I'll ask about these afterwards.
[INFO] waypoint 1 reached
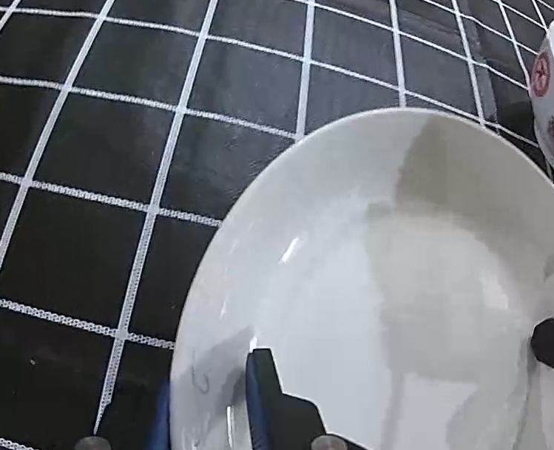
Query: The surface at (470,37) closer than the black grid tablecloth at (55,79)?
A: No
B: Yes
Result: A
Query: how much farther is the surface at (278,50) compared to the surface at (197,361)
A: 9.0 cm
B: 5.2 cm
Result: A
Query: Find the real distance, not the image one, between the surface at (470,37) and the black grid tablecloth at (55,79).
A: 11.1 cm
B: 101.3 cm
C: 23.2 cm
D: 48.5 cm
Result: C
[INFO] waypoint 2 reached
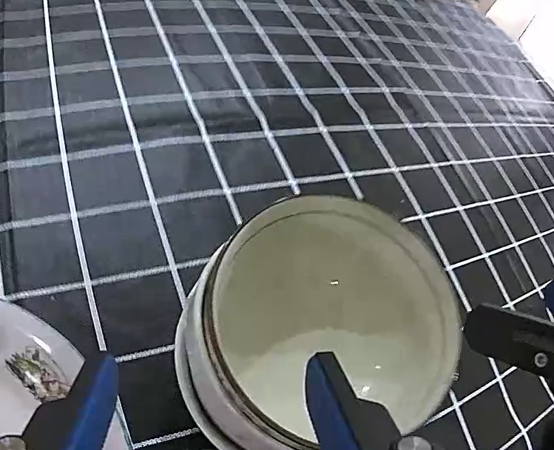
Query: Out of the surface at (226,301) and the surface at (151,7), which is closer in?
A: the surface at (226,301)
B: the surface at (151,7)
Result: A
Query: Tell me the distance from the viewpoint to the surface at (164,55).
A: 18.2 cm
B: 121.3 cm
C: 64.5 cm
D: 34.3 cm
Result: D
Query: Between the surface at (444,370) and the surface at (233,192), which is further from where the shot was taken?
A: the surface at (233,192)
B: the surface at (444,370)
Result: A
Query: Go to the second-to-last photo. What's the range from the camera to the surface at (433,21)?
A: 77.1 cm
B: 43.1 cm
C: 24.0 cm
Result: C
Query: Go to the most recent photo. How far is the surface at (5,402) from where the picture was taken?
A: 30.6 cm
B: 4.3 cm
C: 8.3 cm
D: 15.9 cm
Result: D
